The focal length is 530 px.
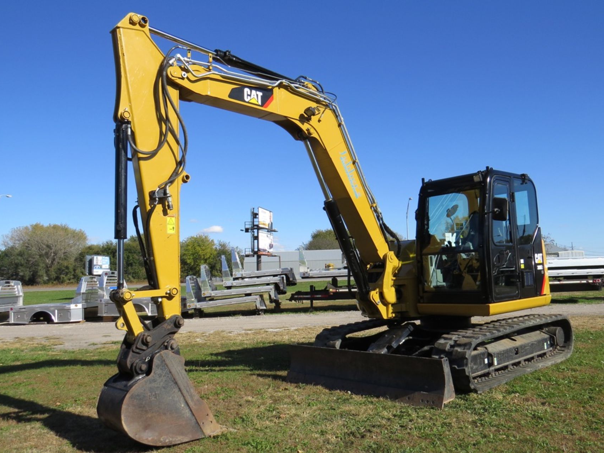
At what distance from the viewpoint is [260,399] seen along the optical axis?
6.94 m

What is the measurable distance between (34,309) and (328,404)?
1765 cm

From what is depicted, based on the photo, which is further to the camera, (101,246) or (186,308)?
(101,246)

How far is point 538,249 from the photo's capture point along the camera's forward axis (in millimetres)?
8587

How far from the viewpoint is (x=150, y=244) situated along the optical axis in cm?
582

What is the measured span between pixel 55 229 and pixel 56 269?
8.02 metres

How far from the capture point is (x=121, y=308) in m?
5.45

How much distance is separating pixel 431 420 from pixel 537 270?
3893 mm

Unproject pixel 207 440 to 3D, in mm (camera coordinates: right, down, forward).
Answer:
(-954, 2158, 5370)

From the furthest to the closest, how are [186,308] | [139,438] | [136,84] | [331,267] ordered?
[331,267]
[186,308]
[136,84]
[139,438]

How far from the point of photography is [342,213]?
27.0 ft

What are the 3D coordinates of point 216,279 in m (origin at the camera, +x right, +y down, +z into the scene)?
(-4.81, 3.01, 30.01)

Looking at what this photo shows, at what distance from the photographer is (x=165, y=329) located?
563 centimetres

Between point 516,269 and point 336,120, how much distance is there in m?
3.55

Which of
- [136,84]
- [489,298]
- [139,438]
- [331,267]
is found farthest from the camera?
[331,267]

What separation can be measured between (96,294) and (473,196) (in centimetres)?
1826

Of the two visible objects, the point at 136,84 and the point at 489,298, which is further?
the point at 489,298

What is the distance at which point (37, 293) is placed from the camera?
48.7 metres

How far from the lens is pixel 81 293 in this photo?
21.8m

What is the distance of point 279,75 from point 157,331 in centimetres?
409

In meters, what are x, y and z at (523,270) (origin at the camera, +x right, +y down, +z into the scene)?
(3.40, 0.67, 8.09)

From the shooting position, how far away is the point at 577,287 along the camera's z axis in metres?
22.8

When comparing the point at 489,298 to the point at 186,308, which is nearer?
the point at 489,298
